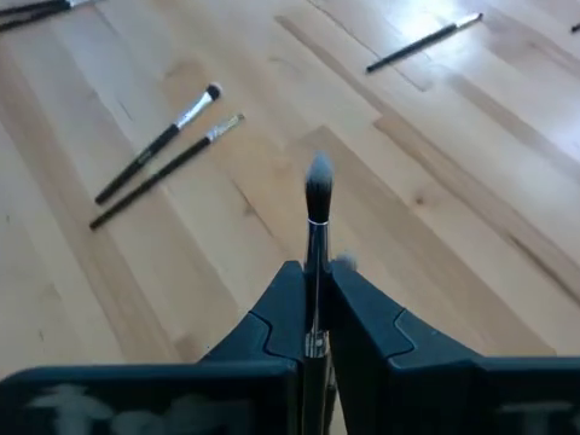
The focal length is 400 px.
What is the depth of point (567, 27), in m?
0.368
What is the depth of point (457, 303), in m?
0.241
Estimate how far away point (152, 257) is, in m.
0.258
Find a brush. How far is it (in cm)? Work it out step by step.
Position in the image: (212, 92)
Opposite edges: (99, 203), (219, 86)
Apparent size = sqrt((219 - 99)^2 + (203 - 86)^2) = 168 px
Real size ≈ 13.6 cm
Distance = focal length * real size / apparent size = 400 * 13.6 / 168 = 32.4 cm
